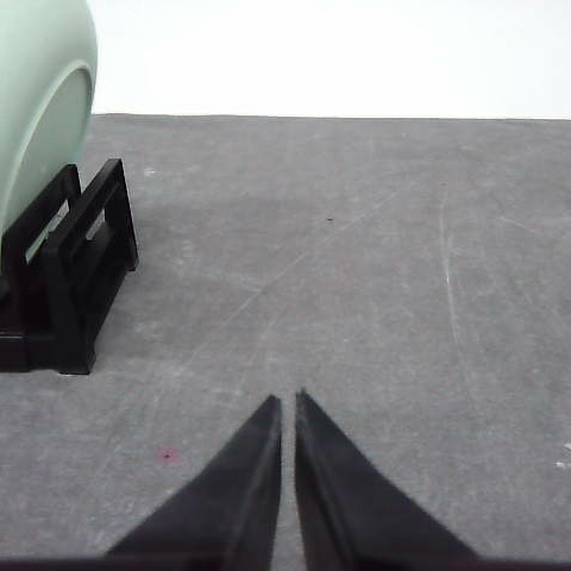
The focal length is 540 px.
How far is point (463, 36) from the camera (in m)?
0.645
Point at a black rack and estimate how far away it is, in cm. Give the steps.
Location: (43, 326)
Endpoints: (1, 257), (95, 357)
Size in pixels = √((95 - 1)² + (357 - 257)²) = 137 px
Actual size ≈ 7.4 cm
Distance from the camera = focal length × actual size / size in pixels = 540 × 7.4 / 137 = 29.2 cm
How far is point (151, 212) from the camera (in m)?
0.456
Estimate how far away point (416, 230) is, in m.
0.439
